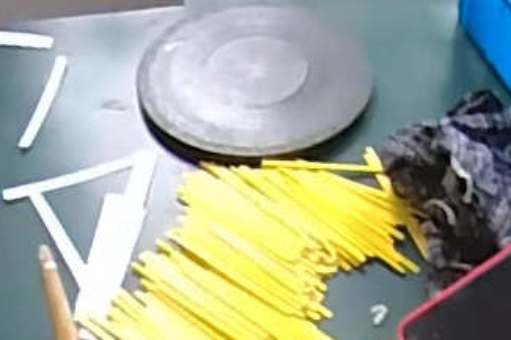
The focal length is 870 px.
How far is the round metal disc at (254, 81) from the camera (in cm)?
74.1
